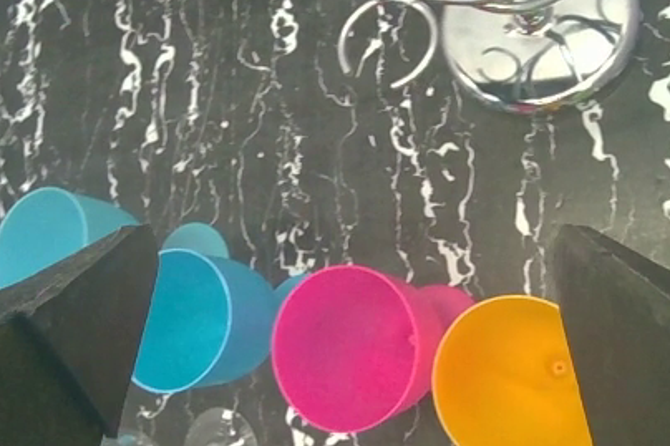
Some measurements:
compared to the pink cup, the silver rack near (534, 33) is more to the right in this shot.
The way the pink cup must go, vertically in the frame, to land at the silver rack near (534, 33) is up.
